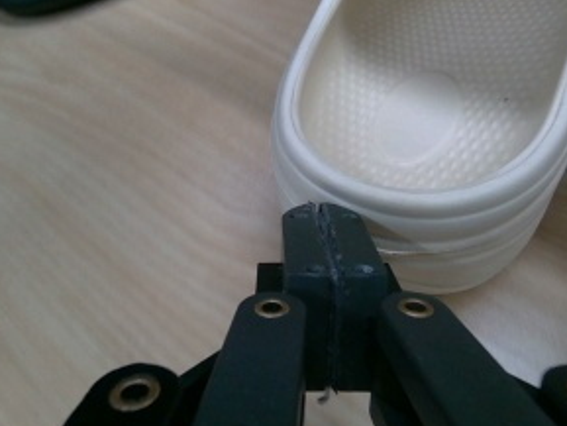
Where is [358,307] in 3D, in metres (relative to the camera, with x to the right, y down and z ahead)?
(0.014, 0.017, 0.078)

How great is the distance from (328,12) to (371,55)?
0.95 inches

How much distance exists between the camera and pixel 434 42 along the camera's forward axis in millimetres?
164

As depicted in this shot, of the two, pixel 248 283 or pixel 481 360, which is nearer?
pixel 481 360

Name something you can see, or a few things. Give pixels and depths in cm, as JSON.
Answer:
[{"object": "cream slipper", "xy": [418, 110], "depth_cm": 15.5}, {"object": "table", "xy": [67, 179], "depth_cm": 21.1}]

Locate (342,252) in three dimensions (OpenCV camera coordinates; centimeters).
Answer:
(1.1, 0.8, 8.3)

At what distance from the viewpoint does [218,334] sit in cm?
15.4

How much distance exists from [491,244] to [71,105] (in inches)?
8.96

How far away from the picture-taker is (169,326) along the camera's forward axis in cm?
16.0

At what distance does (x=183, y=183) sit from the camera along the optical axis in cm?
19.4

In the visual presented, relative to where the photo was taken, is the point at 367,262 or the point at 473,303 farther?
the point at 473,303

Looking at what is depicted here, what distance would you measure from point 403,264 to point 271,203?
0.07 meters

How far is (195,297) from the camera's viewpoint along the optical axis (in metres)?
0.16

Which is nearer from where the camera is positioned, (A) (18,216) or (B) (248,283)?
(B) (248,283)

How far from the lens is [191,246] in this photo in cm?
17.6

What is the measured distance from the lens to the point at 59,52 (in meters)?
0.27

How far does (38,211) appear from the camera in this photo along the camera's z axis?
205 millimetres

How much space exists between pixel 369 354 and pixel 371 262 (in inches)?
0.67
